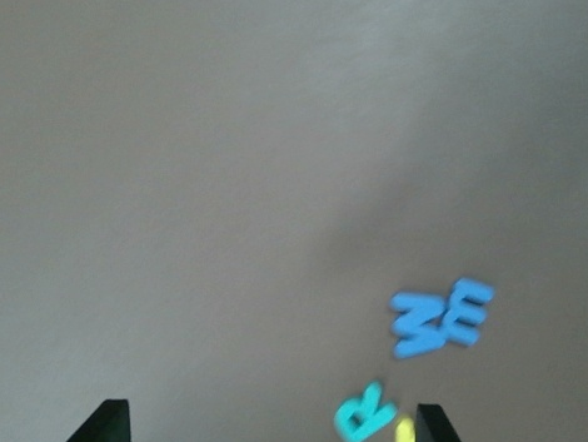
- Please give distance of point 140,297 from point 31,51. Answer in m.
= 0.169
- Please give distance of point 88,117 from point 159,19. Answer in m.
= 0.076
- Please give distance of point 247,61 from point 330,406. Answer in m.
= 0.221
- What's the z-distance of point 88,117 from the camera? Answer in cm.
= 30.9
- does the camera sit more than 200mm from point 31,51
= Yes
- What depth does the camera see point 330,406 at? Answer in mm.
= 299
